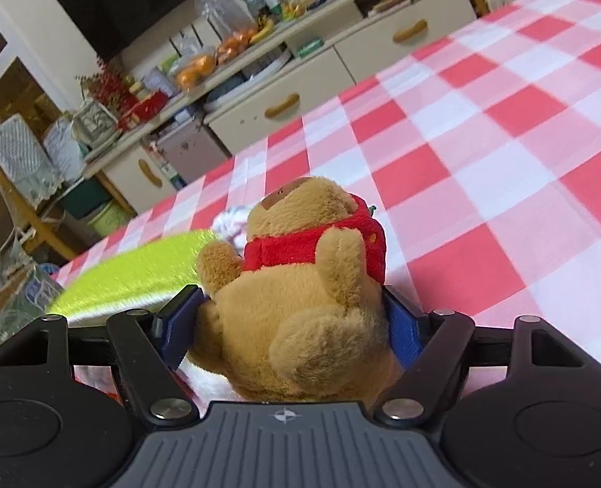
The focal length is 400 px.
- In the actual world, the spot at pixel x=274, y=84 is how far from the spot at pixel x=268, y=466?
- Approximately 1.335 metres.
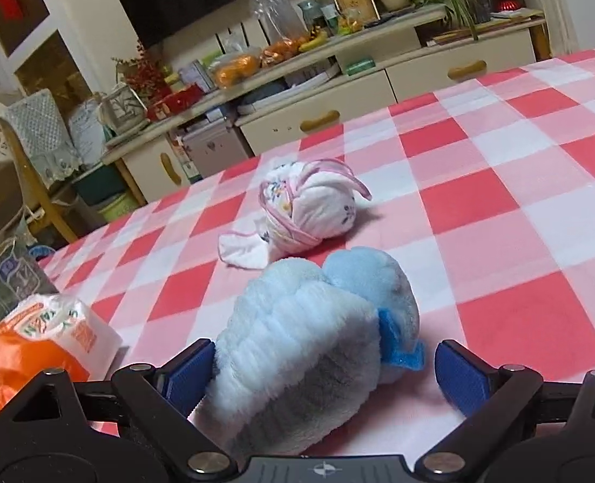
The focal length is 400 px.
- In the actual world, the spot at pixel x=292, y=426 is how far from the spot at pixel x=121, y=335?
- Approximately 0.204 metres.
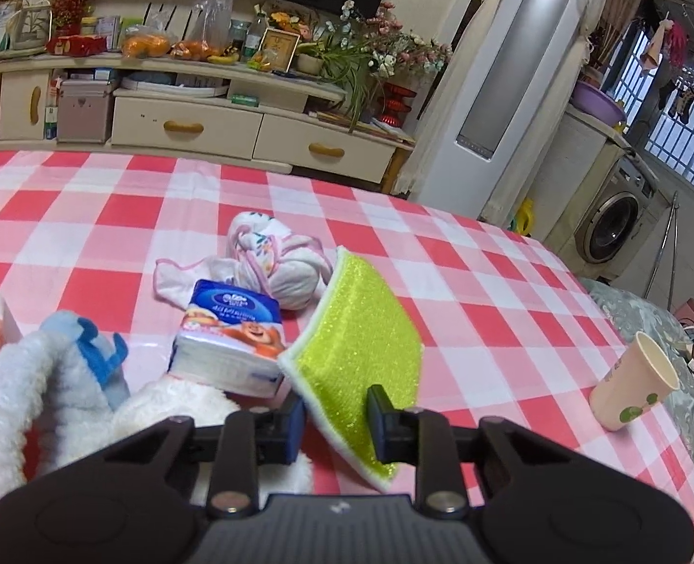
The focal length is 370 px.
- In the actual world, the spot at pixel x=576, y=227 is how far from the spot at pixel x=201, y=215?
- Approximately 1.653 metres.
